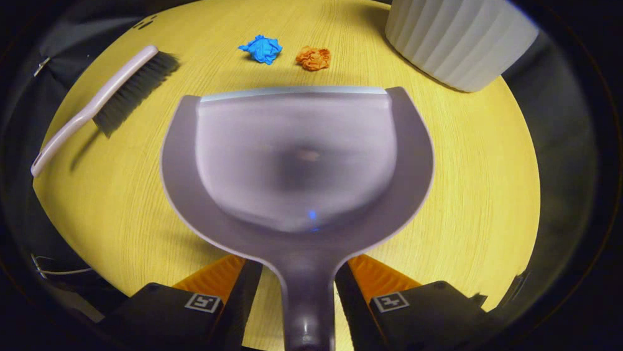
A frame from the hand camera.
Going by depth from the camera, is the spot at pixel [258, 84] the nearer one relative to the spot at pixel [273, 246]? Return a boolean. False
In this picture, how far from the camera is the spot at pixel [388, 288]? 8.7 centimeters
How far does the spot at pixel [286, 109] lie from the point of view of this shot? 16.8 centimeters
Please tell me the depth of the spot at pixel [252, 104] as seen from the camera. 16.4 centimeters
Distance of the spot at pixel [297, 175] from the lens? 16.7 centimeters
